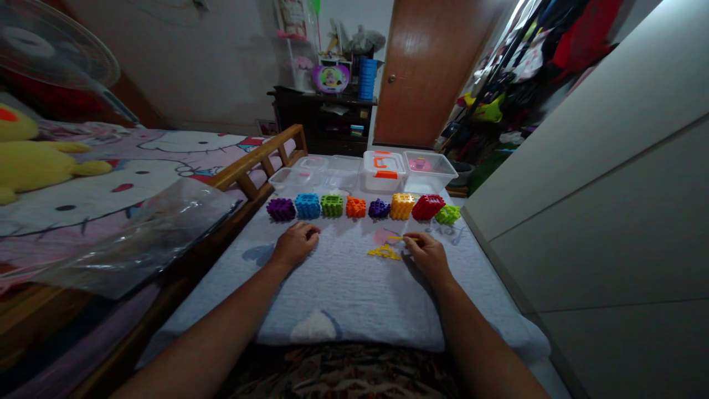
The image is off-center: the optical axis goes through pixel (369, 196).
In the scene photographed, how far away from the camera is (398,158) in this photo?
640 mm

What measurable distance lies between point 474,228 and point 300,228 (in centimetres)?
115.5

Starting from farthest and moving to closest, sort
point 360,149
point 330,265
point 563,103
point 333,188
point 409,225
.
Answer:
point 360,149
point 563,103
point 333,188
point 409,225
point 330,265

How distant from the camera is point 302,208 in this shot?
440mm

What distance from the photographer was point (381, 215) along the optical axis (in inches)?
19.79

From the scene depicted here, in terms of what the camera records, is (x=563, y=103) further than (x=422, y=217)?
Yes

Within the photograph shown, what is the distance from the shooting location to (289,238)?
35.3cm

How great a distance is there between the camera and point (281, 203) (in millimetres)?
438

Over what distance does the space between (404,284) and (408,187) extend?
393 millimetres

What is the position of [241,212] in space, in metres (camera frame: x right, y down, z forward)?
(-0.430, 0.072, 0.577)

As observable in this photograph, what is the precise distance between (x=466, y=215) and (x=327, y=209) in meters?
1.148

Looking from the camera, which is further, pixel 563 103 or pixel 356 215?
pixel 563 103

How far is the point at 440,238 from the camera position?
46.4 cm

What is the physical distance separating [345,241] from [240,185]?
0.423m

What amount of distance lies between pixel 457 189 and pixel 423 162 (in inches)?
15.86

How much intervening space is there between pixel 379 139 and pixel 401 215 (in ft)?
7.484

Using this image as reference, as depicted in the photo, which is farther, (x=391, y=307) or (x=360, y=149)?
(x=360, y=149)

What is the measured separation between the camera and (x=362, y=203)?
475 millimetres

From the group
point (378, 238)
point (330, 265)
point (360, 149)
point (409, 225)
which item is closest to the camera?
point (330, 265)

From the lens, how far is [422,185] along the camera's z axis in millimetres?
617

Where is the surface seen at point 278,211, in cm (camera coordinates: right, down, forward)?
(-22.4, 4.8, 42.4)

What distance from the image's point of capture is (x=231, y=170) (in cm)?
50.9

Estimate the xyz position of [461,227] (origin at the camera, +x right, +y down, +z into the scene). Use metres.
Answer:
(0.266, 0.119, 0.499)
